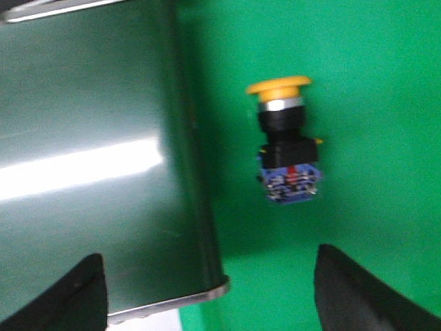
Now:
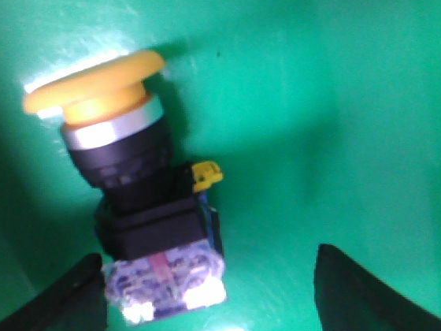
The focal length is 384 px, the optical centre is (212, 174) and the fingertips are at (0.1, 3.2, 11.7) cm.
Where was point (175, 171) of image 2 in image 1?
[302, 137]
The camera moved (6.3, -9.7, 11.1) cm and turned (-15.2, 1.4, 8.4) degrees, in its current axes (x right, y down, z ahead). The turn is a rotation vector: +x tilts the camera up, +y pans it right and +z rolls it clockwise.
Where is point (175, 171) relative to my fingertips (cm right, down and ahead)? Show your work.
In image 1: (302, 137)
Lens distortion: small
Without the rotation = (302, 137) rotated by (15.2, -1.4, -8.4) degrees = (283, 16)
Disparity in y = 16 − 171 = -155 px
Pixels from centre = 16 − 174 = -158 px
Depth = (focal length × move down − pixels from centre × move ahead) ÷ disparity = (384 × (-9.7) − (-158) × 11.1) ÷ (-155) = (-3724.8 − (-1753.8)) ÷ (-155) = -1971 ÷ (-155) = 12.7 cm
Right of the camera = (x − centre x) × depth ÷ focal length = (175 − 212) × 12.7 ÷ 384 = -1.2 cm
Down from the camera = (y − centre y) × depth ÷ focal length = (171 − 174) × 12.7 ÷ 384 = -0.1 cm
Offset = (right, down, depth) − fingertips = (-1.2, -0.1, 12.7) − (0.1, 3.2, 11.7) = (-1.3, -3.3, 1.0) cm
If I closed now, would that point be between the fingertips? no
